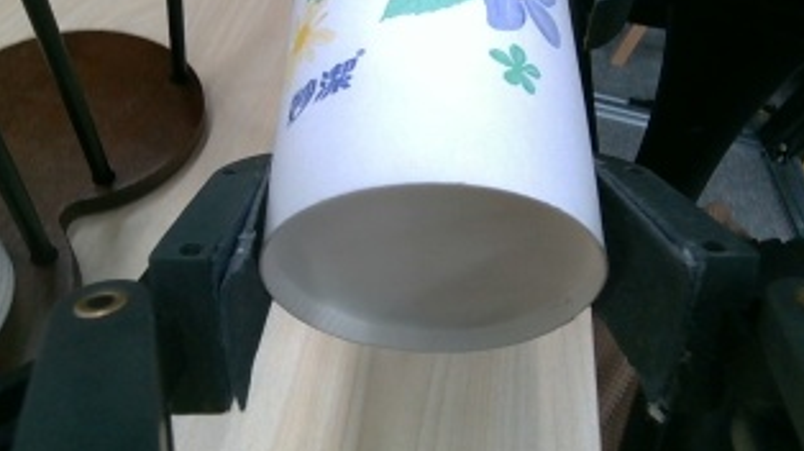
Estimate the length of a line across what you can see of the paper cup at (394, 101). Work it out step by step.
Real size ~ 4.3 cm
Edge pixels: (282, 101), (582, 101)
Size in the image = 582 - 282 = 300 px
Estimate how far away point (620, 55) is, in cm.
150.2
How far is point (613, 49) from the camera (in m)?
1.503
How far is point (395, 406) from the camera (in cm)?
18.7
